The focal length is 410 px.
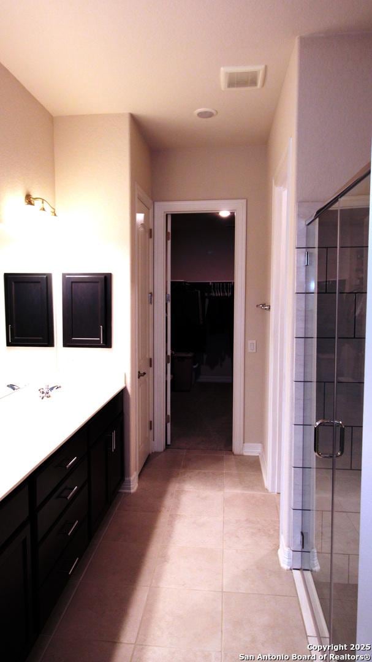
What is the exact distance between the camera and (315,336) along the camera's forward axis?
2.04 m

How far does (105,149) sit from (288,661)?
3.06m

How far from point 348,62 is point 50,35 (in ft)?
4.77

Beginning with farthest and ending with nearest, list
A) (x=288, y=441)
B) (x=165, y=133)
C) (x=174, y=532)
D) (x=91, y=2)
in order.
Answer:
(x=165, y=133) > (x=174, y=532) > (x=288, y=441) > (x=91, y=2)

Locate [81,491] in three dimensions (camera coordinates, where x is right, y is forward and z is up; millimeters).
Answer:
(-550, 2178, -844)

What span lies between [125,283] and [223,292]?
399cm

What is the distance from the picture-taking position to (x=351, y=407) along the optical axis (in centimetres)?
151

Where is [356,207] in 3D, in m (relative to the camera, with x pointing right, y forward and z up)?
(0.60, 1.45, 0.43)

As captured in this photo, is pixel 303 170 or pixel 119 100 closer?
pixel 303 170

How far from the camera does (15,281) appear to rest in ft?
8.76

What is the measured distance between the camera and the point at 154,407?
387 centimetres

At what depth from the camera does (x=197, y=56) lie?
2205 millimetres

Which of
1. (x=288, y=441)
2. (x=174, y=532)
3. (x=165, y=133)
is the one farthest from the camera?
(x=165, y=133)

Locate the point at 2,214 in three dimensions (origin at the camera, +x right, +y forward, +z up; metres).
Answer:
(-1.05, 2.38, 0.66)

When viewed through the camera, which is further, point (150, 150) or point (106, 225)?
point (150, 150)

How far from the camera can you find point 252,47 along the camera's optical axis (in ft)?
6.97

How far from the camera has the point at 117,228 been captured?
295 centimetres

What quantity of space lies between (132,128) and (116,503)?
2.69 m

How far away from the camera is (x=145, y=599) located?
206cm

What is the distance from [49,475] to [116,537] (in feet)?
3.47

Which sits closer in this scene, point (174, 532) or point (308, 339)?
point (308, 339)

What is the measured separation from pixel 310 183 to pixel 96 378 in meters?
1.92

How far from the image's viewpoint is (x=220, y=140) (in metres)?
3.47
